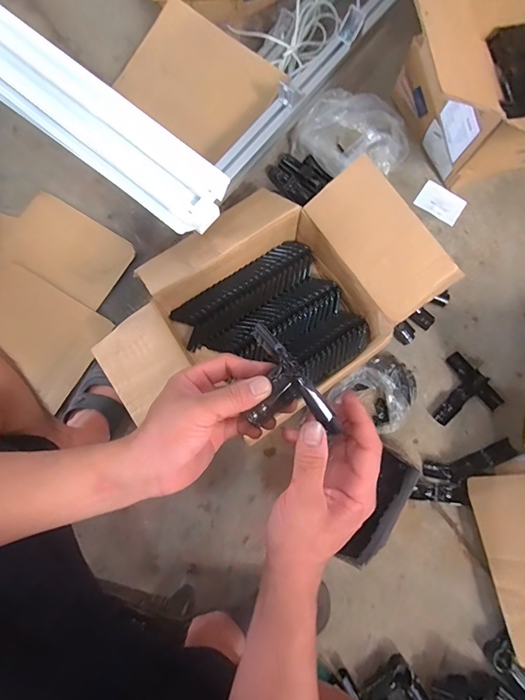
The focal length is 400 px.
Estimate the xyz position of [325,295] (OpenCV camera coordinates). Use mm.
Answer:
(124, -108, 780)

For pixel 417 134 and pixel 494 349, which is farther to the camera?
pixel 417 134

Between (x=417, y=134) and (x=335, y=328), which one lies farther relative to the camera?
(x=417, y=134)

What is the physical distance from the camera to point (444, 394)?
2.538 feet

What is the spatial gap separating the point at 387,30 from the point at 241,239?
71.8 centimetres

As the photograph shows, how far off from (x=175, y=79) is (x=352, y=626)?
3.694 feet

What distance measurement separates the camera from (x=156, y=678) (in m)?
0.481

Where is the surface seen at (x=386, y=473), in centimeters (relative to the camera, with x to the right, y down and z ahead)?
(22.8, 22.7, 72.7)

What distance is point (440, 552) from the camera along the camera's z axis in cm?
72.0

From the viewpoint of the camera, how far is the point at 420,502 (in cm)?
73.3

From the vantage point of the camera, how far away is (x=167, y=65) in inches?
33.37

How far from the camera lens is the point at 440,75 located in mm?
556

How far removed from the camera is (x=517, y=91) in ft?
2.555

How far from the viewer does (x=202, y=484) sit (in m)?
0.747

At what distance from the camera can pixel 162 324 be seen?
26.16 inches

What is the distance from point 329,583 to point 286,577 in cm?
47.1

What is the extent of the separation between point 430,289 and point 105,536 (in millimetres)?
717

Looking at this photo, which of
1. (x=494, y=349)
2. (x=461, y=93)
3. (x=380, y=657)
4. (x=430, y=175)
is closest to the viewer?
(x=461, y=93)

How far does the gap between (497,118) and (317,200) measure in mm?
294

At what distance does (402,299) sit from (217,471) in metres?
0.455

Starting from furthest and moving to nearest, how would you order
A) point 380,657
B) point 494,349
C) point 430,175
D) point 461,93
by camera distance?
point 430,175 > point 494,349 > point 380,657 > point 461,93

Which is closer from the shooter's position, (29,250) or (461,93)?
(461,93)

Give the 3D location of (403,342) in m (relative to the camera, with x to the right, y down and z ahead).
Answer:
(0.278, -0.014, 0.780)
